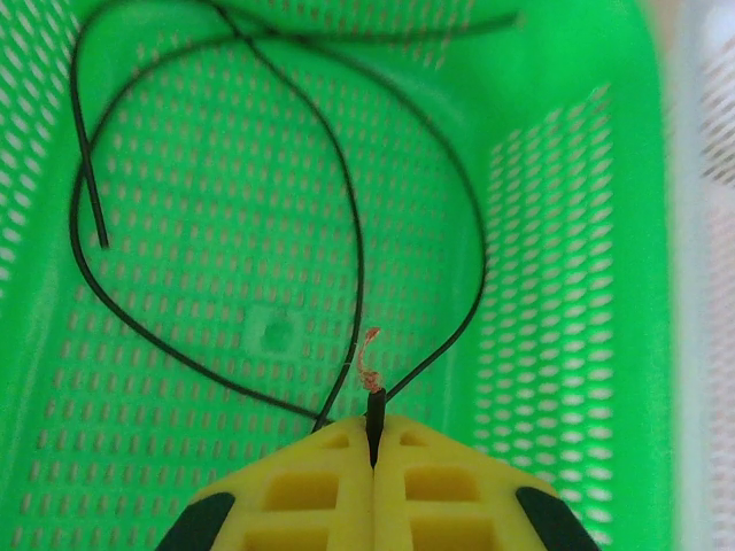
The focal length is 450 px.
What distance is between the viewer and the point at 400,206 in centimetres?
24.1

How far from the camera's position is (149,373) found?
7.51 inches

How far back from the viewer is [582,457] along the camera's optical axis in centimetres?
17.3

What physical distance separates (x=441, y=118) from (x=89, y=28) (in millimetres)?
173

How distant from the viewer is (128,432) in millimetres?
185

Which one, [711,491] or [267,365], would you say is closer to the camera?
[267,365]

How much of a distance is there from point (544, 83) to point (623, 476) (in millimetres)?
180

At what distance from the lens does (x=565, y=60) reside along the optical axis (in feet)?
0.70

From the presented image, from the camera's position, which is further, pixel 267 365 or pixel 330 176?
pixel 330 176

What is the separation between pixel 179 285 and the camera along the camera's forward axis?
20.0 centimetres

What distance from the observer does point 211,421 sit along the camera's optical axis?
0.20 meters

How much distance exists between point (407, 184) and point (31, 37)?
16.9 centimetres

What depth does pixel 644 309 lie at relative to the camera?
0.17m

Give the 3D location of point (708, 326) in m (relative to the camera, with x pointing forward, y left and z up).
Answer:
(0.304, -0.231, -0.035)

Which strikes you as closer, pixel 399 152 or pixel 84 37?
pixel 84 37

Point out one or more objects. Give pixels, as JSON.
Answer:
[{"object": "black cable", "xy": [484, 264]}]

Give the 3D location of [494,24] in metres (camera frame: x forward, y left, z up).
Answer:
(0.220, -0.062, 0.123)
